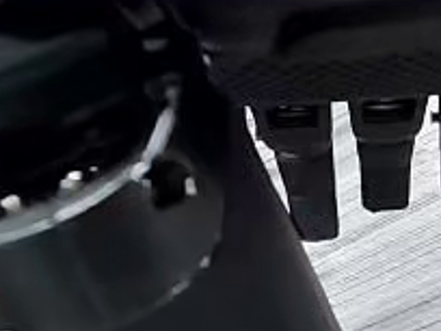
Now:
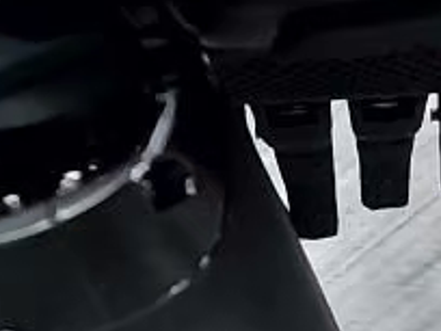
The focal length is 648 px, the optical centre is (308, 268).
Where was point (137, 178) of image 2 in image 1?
on the gripper
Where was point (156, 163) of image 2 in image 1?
on the gripper
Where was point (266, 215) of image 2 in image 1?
on the gripper
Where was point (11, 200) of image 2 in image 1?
on the gripper
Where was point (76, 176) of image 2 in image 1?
on the gripper
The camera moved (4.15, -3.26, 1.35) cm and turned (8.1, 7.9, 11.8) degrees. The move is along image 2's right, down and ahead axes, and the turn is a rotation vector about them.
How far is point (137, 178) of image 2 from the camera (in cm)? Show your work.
In image 1: it moves with the camera, so can't triangulate
Depth ≈ 6.3 cm
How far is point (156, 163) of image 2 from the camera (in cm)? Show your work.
In image 1: it moves with the camera, so can't triangulate
Depth ≈ 6.4 cm
